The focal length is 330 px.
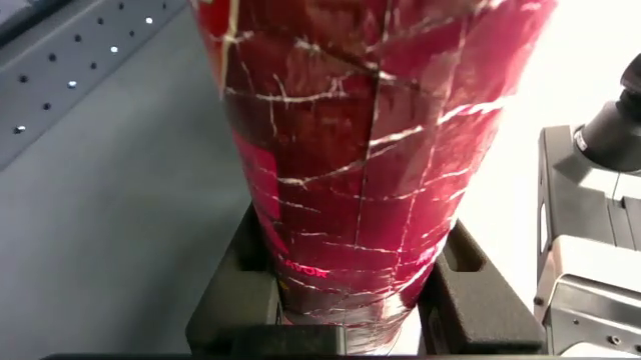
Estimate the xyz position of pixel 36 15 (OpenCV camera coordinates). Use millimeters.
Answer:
(-170, -102, 194)

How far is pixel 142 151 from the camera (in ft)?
0.79

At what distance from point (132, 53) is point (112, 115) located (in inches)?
2.10

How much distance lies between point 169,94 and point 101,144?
2.80 inches

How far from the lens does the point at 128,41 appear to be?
24.7cm

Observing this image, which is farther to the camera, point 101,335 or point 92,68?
point 92,68

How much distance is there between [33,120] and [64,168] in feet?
0.11

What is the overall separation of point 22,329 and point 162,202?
0.09m

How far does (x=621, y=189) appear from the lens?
0.44 meters

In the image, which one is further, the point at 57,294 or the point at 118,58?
the point at 118,58

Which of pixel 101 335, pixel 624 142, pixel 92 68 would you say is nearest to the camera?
pixel 101 335

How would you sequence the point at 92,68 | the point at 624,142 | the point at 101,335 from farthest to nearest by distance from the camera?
1. the point at 624,142
2. the point at 92,68
3. the point at 101,335

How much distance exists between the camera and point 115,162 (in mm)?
230

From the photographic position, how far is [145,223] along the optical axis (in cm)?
20.5

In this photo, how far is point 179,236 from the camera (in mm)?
201

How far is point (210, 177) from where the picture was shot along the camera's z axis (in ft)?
0.75

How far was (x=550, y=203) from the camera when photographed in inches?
17.55

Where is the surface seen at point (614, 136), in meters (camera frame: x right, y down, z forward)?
(0.392, -0.065, 0.435)

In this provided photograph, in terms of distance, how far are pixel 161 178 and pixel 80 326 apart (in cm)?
9.9

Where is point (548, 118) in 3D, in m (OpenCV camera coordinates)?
(0.392, -0.115, 0.561)

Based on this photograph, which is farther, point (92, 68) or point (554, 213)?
point (554, 213)

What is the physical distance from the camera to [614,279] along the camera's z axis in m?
0.38

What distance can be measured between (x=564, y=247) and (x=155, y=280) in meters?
0.45
